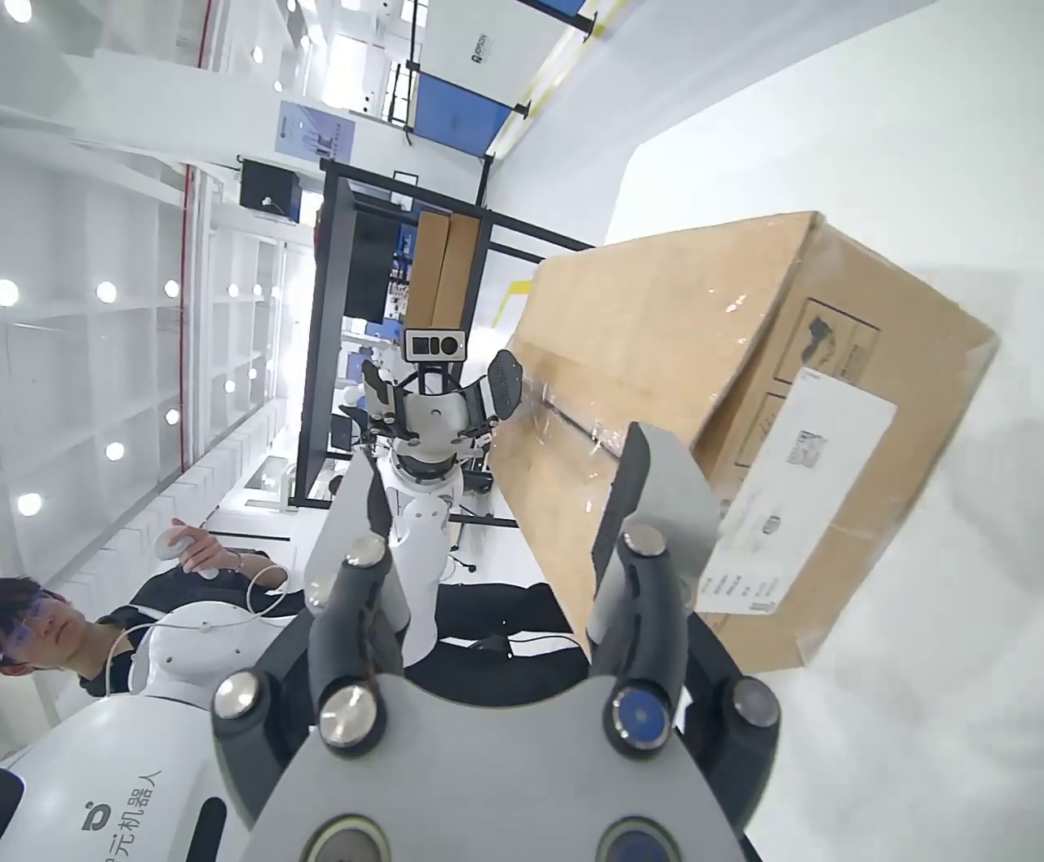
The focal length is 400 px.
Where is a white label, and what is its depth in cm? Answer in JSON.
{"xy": [828, 429], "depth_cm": 18.5}
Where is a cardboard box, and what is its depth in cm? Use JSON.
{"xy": [694, 333], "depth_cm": 18.9}
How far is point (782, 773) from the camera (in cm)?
26.9
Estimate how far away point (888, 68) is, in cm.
25.5
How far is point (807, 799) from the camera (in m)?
0.25
